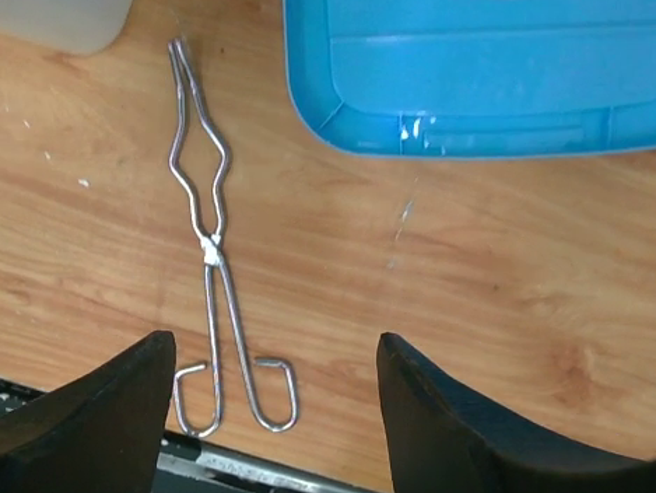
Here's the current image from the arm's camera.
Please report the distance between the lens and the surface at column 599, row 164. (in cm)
32.3 cm
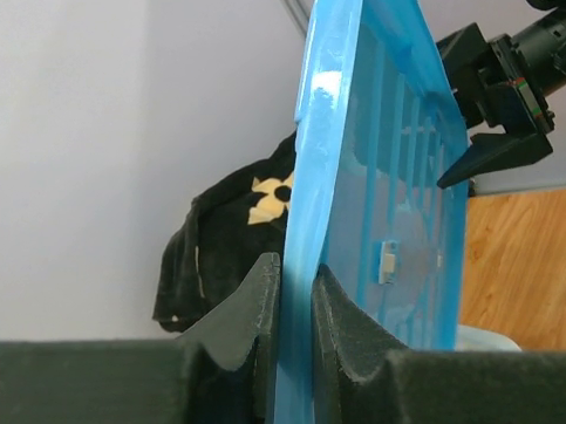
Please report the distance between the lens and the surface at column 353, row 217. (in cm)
18.0 cm
